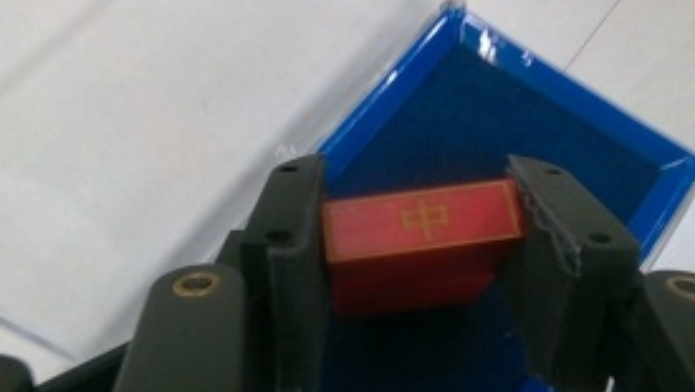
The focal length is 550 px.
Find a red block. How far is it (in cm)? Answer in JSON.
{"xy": [423, 244], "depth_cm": 9.7}
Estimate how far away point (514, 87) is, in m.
0.15
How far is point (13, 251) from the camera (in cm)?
14.9
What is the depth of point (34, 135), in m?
0.16
